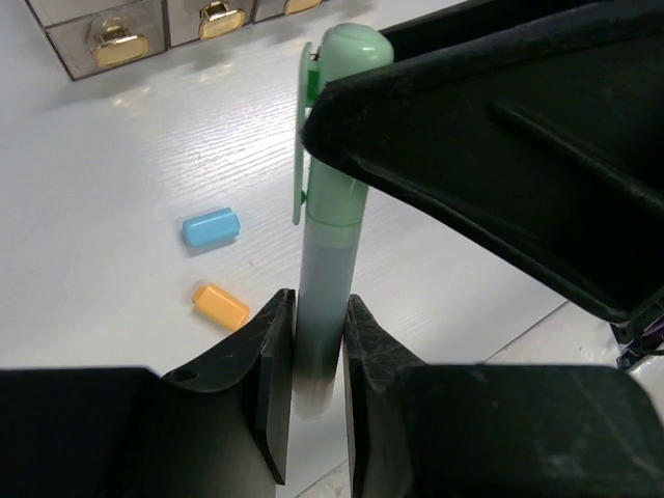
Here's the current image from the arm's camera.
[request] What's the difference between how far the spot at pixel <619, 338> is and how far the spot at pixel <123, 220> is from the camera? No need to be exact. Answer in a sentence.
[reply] The spot at pixel <619, 338> is farther from the camera than the spot at pixel <123, 220> by 0.16 meters.
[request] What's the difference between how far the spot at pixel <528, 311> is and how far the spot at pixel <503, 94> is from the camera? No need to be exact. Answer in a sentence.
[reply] The spot at pixel <528, 311> is farther from the camera than the spot at pixel <503, 94> by 0.36 meters.
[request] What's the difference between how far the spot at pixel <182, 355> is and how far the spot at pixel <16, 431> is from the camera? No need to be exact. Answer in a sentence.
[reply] The spot at pixel <182, 355> is farther from the camera than the spot at pixel <16, 431> by 0.28 meters.
